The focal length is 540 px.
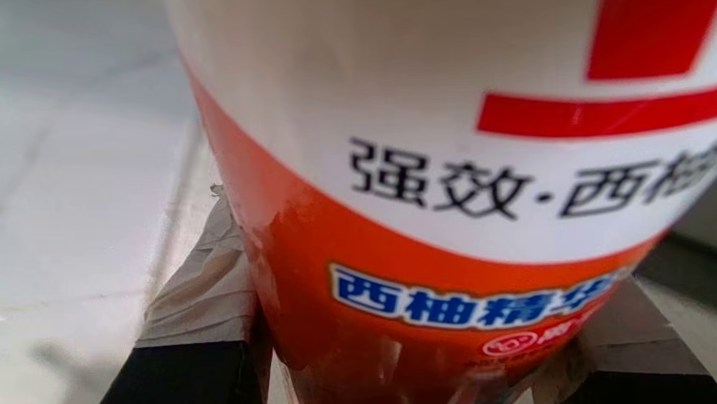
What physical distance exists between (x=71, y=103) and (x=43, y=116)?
0.066 ft

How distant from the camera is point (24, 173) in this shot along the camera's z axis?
0.377 m

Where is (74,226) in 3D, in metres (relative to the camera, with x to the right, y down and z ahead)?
(-0.226, 0.019, 0.422)

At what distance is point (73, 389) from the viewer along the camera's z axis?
490 millimetres

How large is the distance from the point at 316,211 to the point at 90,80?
1.257 feet

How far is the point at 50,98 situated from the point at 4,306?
169 mm

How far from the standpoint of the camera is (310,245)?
6.4cm

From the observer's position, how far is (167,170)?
0.459 metres

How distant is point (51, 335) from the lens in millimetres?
450

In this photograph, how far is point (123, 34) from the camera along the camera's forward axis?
384 millimetres

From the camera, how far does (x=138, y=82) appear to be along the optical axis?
408mm

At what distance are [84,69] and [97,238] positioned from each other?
142 millimetres

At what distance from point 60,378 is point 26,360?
43 millimetres

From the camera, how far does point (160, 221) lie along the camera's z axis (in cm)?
47.6

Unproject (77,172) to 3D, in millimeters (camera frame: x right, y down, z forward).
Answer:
(-215, -23, 405)

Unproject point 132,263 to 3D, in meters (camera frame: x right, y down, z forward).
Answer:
(-0.202, 0.054, 0.475)

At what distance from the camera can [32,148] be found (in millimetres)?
373

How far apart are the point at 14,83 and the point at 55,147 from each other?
0.054 meters
